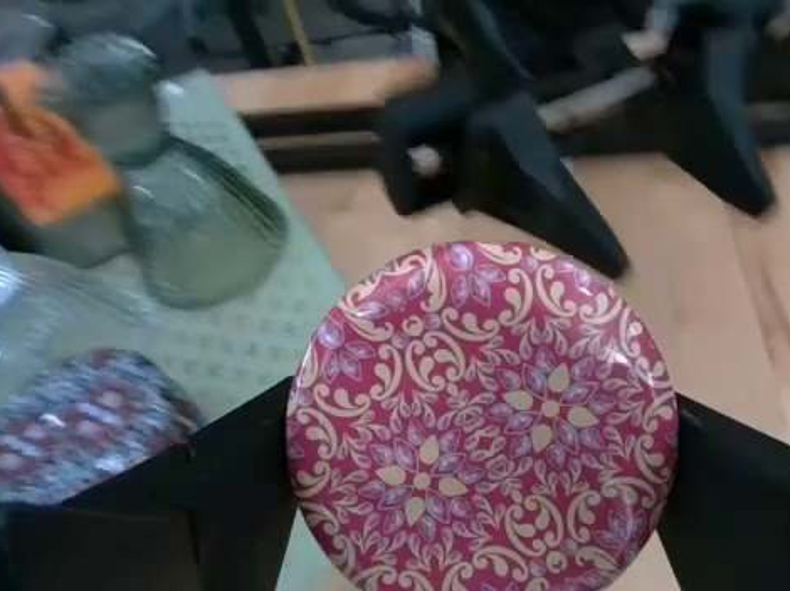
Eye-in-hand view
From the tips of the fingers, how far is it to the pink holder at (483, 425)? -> 2.6 cm
